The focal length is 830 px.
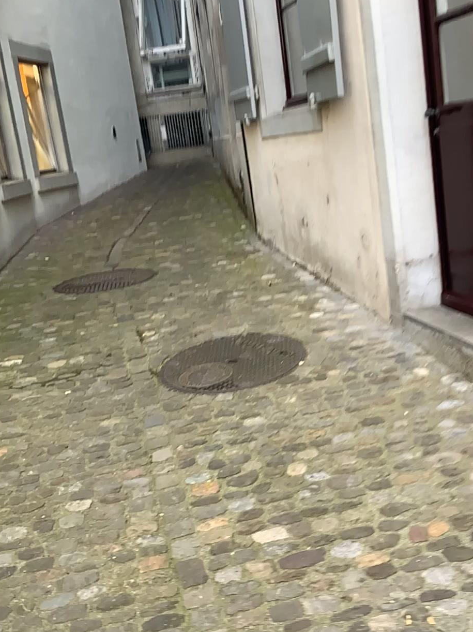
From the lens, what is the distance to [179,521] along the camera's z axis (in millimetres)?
2624

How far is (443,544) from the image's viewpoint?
2.27 m

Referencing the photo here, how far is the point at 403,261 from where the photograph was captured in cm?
391

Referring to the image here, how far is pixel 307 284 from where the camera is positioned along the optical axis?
4.95 m

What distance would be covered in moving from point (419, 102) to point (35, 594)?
263cm

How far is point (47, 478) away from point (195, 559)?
866 mm

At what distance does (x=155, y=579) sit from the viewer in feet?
7.71

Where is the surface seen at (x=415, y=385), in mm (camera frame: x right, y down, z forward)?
(723, 279, 3292)

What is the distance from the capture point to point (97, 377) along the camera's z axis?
13.0ft

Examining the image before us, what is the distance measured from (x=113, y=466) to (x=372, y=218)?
71.4 inches

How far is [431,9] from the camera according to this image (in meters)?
3.65

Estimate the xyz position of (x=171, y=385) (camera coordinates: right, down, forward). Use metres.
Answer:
(-0.29, 0.31, 3.71)

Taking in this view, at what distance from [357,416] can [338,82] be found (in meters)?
1.90

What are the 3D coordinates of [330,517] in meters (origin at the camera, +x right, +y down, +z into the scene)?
(0.29, 0.62, 2.50)

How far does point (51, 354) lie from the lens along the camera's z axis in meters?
4.38

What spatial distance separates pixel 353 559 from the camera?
228cm
